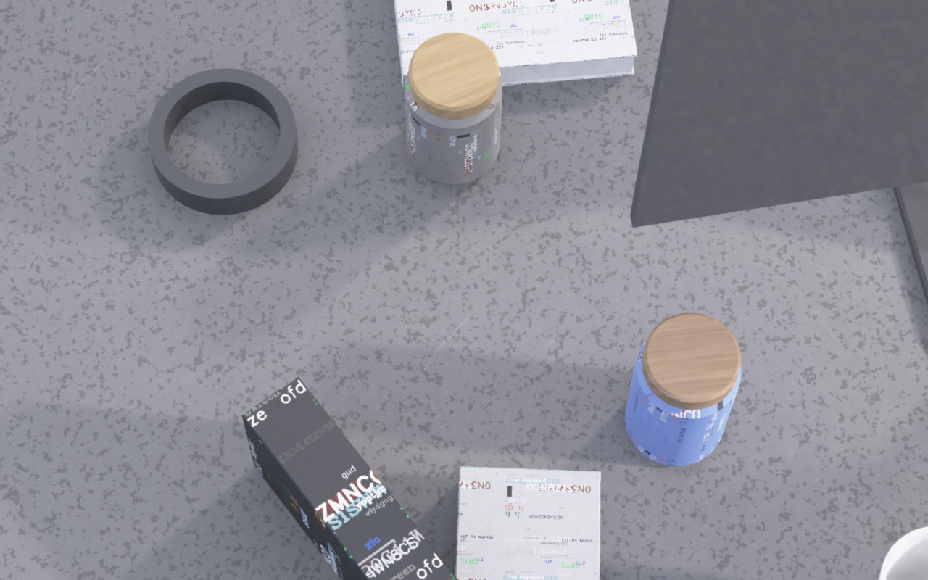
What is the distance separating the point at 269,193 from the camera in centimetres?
135.2

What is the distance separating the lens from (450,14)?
139.0 centimetres

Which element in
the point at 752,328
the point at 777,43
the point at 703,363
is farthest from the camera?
the point at 752,328

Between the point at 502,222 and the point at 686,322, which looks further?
the point at 502,222

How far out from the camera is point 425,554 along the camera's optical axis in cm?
116.9

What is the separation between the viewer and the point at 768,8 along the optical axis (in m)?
1.018

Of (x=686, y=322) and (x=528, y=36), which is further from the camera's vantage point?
(x=528, y=36)

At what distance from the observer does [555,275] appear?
1.339 m

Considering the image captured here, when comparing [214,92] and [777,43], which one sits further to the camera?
[214,92]

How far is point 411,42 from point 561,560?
36.9 cm

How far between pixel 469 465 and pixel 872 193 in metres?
0.326

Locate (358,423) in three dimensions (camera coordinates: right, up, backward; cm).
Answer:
(-6.6, -8.3, -129.5)

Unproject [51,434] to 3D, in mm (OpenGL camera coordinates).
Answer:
(-256, -90, -1290)

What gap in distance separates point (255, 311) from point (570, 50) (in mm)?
272

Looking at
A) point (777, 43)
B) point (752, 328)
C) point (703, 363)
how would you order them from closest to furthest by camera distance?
point (777, 43), point (703, 363), point (752, 328)

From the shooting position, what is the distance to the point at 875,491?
1280 millimetres

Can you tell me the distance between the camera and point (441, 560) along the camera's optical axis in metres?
1.168

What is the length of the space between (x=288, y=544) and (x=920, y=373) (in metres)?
0.410

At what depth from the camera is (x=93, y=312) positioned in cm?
132.5

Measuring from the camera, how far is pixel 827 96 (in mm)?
1113

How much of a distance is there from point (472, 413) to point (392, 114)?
0.720 feet

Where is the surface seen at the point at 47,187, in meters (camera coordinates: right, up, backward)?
(-0.273, 0.067, -1.362)

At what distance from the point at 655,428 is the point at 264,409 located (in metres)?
0.231
